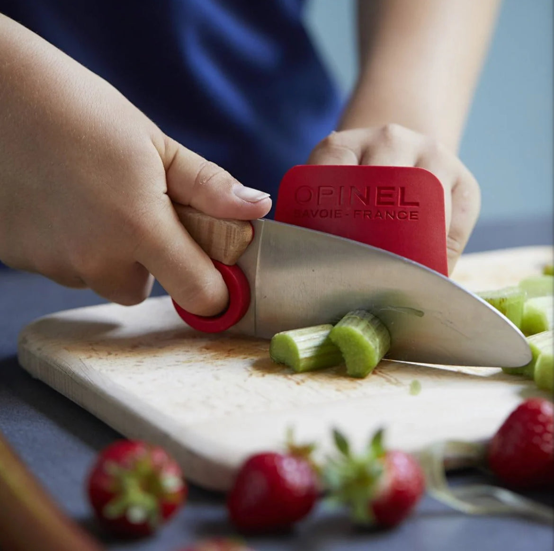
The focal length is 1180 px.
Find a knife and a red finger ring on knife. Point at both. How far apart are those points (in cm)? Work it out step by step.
Knife: at (345, 284), depth ≈ 42.8 cm
Red finger ring on knife: at (232, 306), depth ≈ 44.6 cm
Gap across the image ≈ 4.2 cm
Depth gap = 44.6 - 42.8 = 1.8 cm
Total distance = sqrt(gap across the image^2 + depth gap^2) = sqrt(4.2^2 + 1.8^2) = 4.6 cm
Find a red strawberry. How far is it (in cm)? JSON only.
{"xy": [134, 488], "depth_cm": 31.3}
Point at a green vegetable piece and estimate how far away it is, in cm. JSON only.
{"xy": [305, 349], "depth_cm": 41.0}
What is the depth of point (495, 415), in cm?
37.1
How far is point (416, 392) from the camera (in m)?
0.39
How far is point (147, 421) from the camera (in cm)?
36.6
